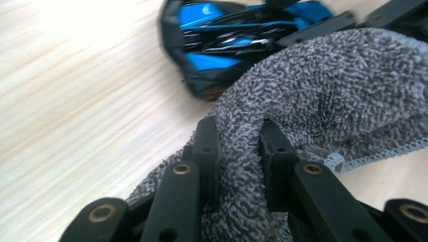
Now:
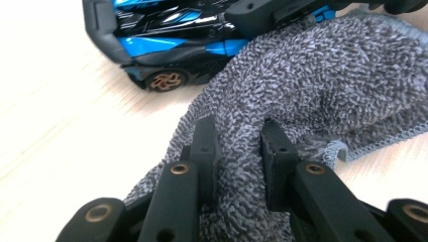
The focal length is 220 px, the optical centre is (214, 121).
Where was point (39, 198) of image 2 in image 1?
[120, 178]
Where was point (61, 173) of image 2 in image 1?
[137, 160]
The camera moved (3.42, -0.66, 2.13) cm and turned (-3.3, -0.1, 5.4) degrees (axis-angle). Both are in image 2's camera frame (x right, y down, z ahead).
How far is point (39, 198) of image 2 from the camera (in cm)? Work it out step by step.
Same point in image 1: (120, 178)
Lens distortion: small
Corrected for the turn = (120, 178) rotated by (3.3, 0.1, -5.4) degrees = (127, 173)
Disparity in x = 127 − 39 = 88 px
Pixels from centre = 127 − 214 = -87 px
Depth = (focal length × move right − pixels from centre × move ahead) / disparity = (220 × 3.42 − (-87) × 2.13) / 88 = (752.4 − (-185.31)) / 88 = 937.71 / 88 = 10.7 cm
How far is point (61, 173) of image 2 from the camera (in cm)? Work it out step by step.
Same point in image 1: (137, 160)
Lens distortion: small
Corrected for the turn = (137, 160) rotated by (3.3, 0.1, -5.4) degrees = (142, 154)
Disparity in x = 142 − 61 = 81 px
Pixels from centre = 142 − 214 = -72 px
Depth = (focal length × move right − pixels from centre × move ahead) / disparity = (220 × 3.42 − (-72) × 2.13) / 81 = (752.4 − (-153.36)) / 81 = 905.76 / 81 = 11.2 cm
